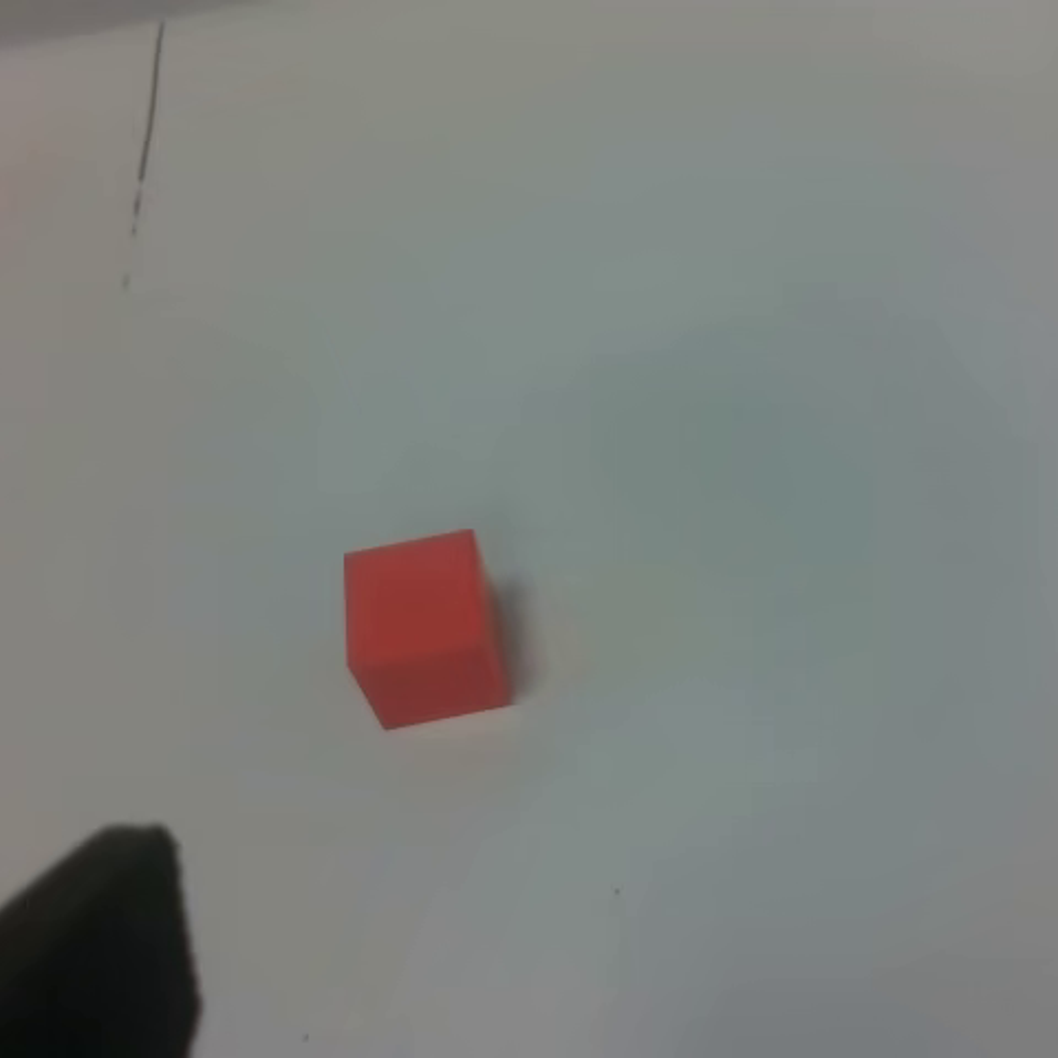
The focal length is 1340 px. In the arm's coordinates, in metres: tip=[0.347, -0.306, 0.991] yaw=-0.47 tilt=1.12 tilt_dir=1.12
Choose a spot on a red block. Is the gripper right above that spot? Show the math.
Red block: at (422, 627)
Where the gripper would land: below the picture
Offset right in the picture ≈ -0.051 m
Offset up in the picture ≈ 0.169 m
Picture right, in the arm's axes = (cos(yaw), sin(yaw)) = (cos(-0.47), sin(-0.47)) = (0.892, -0.453)
Picture up, in the arm's axes = (-sin(yaw), cos(yaw)) = (0.453, 0.892)
Move = offset right * picture right + offset up * picture up = -0.051 * (0.892, -0.453) + 0.169 * (0.453, 0.892) = (0.031, 0.174) m
New position = tip + move = (0.347, -0.306) + (0.031, 0.174) = (0.378, -0.132) m
Length of the move = sqrt(0.031^2 + 0.174^2) = 0.177 m
Lined up (within 0.02 m)? 0.177 >= 0.02, so no
